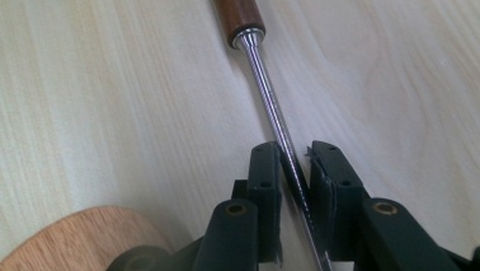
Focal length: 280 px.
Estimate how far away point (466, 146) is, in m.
0.117
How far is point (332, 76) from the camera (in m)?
0.124
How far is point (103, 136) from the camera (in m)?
0.118
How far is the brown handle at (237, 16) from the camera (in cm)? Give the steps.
Physical size: about 1.4 cm
Edge pixels: (221, 22), (257, 9)
Size in pixels = sqrt((257 - 221)^2 + (22 - 9)^2) = 38 px
Distance from the camera = focal length * physical size / size in pixels = 280 * 1.4 / 38 = 10.3 cm
